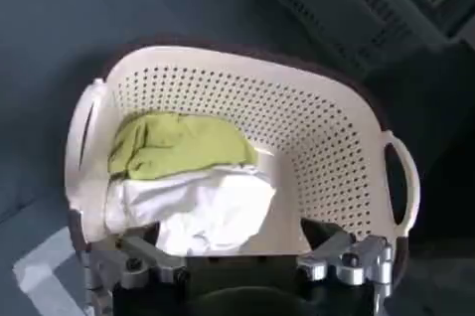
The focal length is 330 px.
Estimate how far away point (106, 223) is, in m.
0.425
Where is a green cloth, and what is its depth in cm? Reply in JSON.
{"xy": [178, 142], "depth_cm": 45.7}
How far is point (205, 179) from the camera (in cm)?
44.2
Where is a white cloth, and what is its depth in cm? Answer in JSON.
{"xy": [200, 208], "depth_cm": 40.8}
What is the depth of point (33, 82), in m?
0.552
